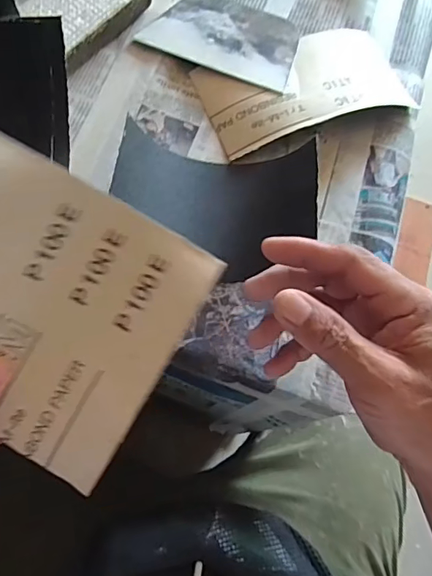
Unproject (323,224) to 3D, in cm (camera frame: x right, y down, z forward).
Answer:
(8.6, -5.3, 40.6)

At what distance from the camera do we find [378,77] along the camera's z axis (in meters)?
0.442

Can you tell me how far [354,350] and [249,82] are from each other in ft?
0.908

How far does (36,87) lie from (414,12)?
378 mm

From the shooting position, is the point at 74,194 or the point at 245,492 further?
the point at 245,492

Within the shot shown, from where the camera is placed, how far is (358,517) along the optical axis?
0.512 meters

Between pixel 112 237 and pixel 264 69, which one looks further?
pixel 264 69

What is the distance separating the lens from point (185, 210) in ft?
1.259

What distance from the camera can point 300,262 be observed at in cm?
28.8

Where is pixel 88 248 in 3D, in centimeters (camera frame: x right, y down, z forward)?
(-7.5, -2.4, 27.0)

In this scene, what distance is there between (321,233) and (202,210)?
0.100m

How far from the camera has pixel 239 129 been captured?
410 millimetres

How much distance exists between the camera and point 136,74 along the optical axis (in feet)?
1.385

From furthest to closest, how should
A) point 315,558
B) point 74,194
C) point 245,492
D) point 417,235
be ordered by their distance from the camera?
point 417,235
point 245,492
point 315,558
point 74,194

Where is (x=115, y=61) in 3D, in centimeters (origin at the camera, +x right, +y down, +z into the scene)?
(-9.3, -21.1, 42.5)

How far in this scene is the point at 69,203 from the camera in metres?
0.260

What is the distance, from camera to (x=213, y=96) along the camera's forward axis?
1.401 feet

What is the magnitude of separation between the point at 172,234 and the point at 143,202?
3.97 inches

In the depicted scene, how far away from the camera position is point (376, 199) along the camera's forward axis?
1.353 feet

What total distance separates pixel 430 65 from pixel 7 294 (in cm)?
124.6

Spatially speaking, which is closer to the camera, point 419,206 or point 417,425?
point 417,425

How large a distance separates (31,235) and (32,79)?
6.92 inches

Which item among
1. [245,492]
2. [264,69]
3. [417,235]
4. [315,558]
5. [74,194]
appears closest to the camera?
[74,194]
